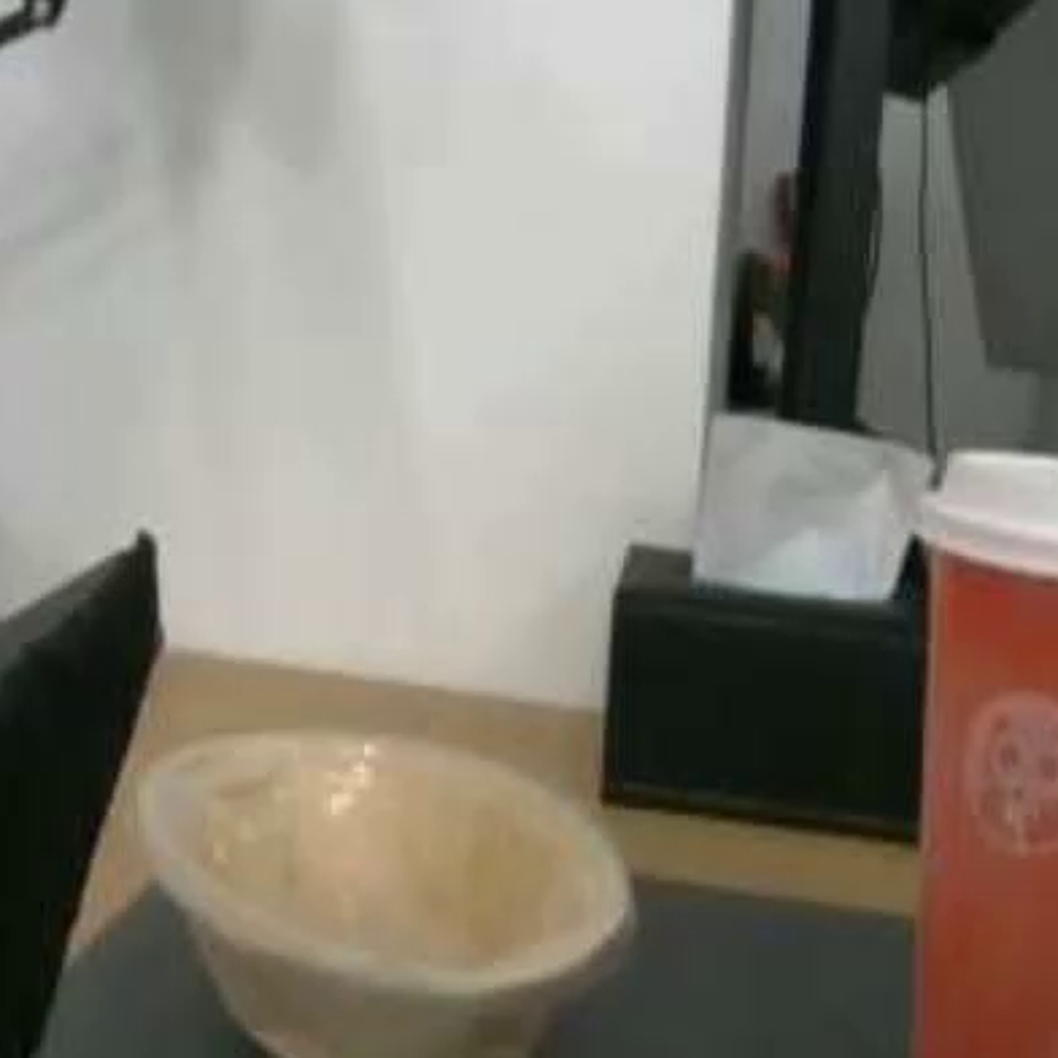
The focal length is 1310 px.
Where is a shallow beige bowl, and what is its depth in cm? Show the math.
Position in the image: (400, 908)
Opposite edges: (245, 1032), (466, 756)
Span in pixels = sqrt((466 - 245)^2 + (1032 - 756)^2) = 354 px
Physical span: about 13.0 cm
Distance = focal length * physical span / span in pixels = 1310 * 13.0 / 354 = 48.1 cm
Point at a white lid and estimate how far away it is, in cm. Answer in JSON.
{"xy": [1032, 516], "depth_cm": 38.4}
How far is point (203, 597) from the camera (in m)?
0.935
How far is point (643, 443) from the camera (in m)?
0.869
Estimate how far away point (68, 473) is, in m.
0.942
